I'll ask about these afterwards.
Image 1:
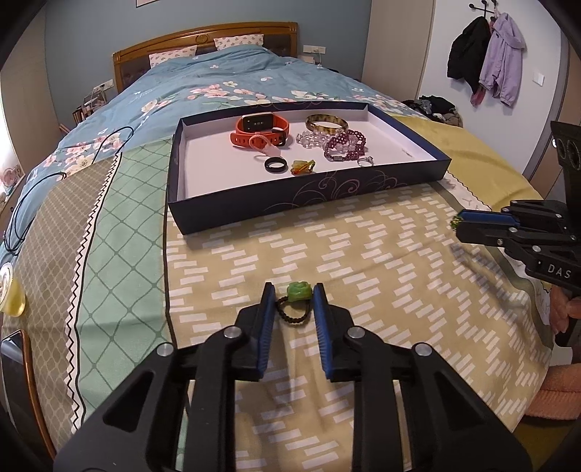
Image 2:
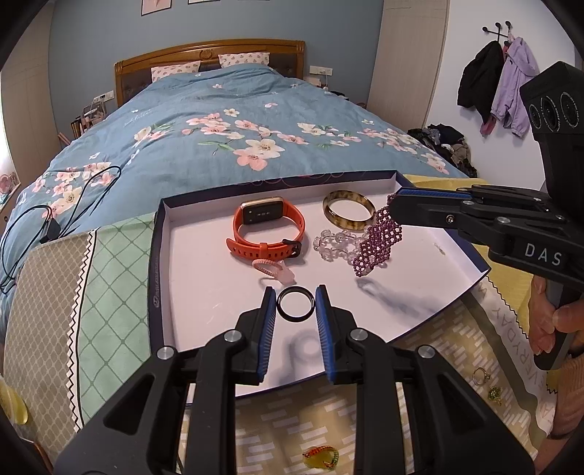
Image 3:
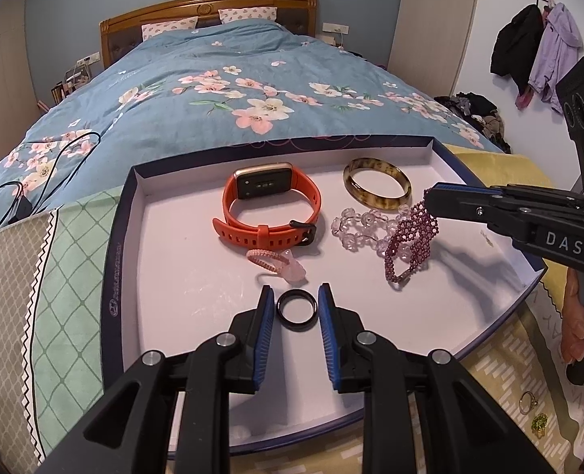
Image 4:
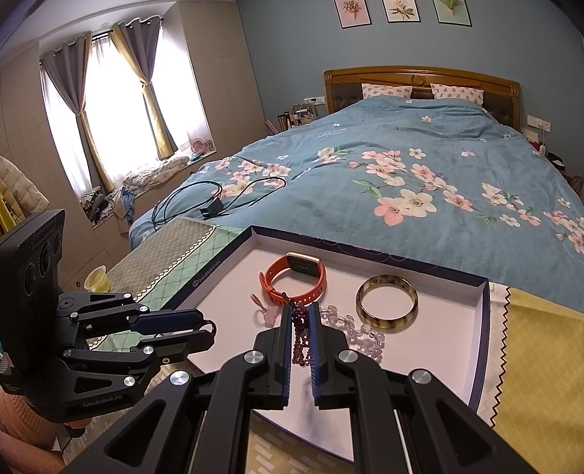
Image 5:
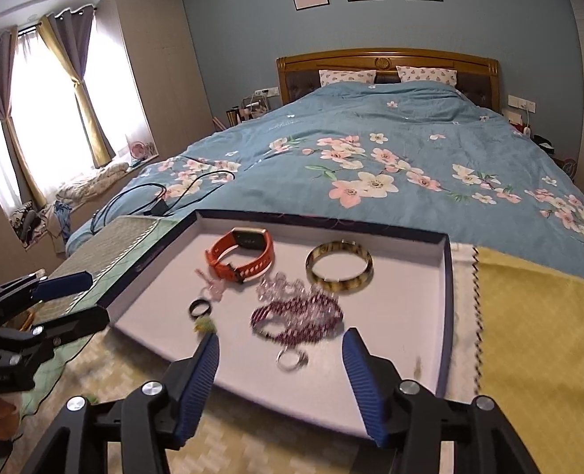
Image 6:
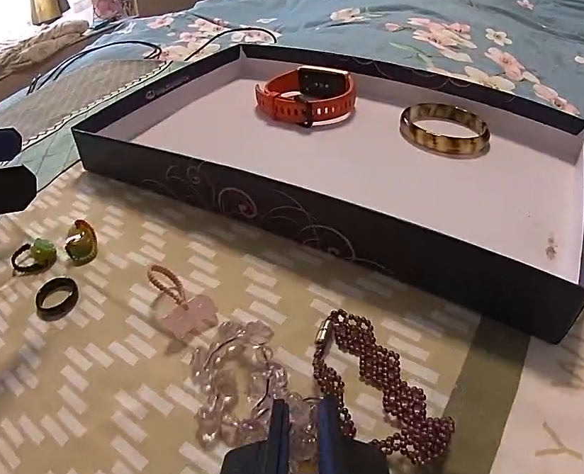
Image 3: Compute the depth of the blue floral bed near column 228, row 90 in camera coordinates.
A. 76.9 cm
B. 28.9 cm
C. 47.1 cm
C. 47.1 cm
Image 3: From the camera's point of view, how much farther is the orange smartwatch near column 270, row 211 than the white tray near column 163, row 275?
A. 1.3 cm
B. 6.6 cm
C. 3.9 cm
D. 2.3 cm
C. 3.9 cm
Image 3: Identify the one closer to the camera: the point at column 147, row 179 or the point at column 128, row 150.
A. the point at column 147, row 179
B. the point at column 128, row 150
A. the point at column 147, row 179
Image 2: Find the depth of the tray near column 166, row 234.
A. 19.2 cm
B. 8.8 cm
A. 19.2 cm
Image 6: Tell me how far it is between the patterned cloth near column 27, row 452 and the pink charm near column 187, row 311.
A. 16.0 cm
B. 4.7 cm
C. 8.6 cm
C. 8.6 cm
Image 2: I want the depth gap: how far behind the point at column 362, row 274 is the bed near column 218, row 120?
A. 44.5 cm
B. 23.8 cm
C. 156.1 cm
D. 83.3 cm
A. 44.5 cm
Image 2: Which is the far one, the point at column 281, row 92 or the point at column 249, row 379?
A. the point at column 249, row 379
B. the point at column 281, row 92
B. the point at column 281, row 92
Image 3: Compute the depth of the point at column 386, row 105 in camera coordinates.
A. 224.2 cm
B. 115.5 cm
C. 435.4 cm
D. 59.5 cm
D. 59.5 cm
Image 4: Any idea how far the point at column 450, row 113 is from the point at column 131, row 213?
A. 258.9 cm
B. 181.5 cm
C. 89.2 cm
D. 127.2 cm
A. 258.9 cm
